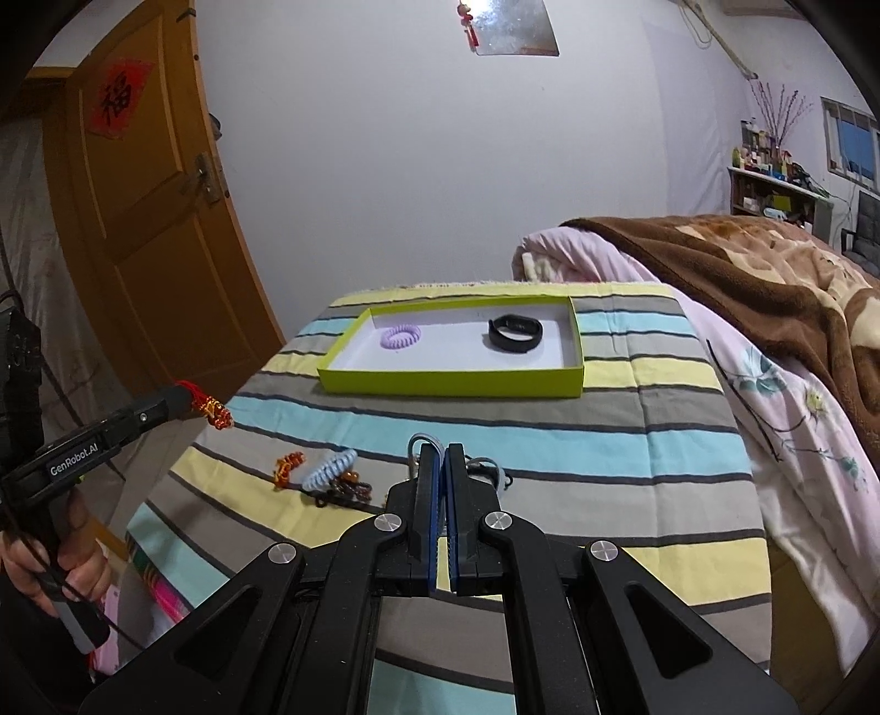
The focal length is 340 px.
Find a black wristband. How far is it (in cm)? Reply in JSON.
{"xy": [515, 324], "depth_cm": 40.0}
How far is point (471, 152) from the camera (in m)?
1.183
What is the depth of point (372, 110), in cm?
102.3
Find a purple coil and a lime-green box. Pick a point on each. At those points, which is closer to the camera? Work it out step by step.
Purple coil: at (401, 336), depth: about 45.4 cm
Lime-green box: at (454, 361), depth: about 38.1 cm
Compare the depths: 38.1 < 45.4
Closer: lime-green box
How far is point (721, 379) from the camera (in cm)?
34.5
